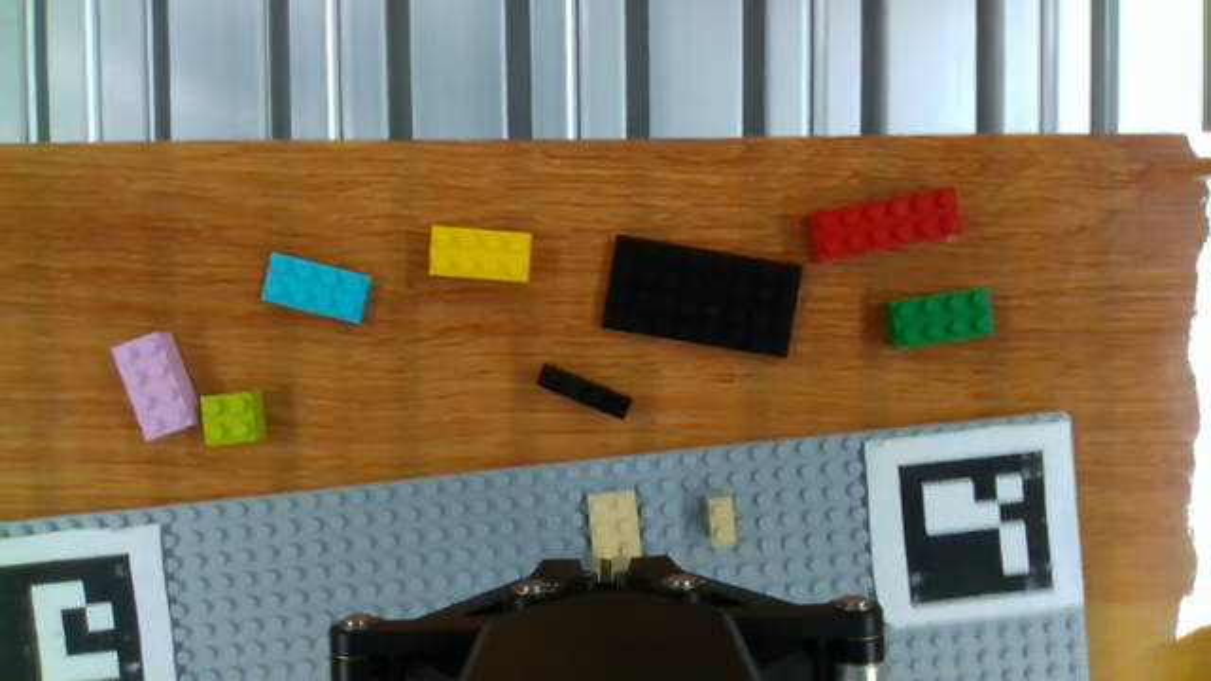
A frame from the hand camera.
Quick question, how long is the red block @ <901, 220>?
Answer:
49 mm, roughly.
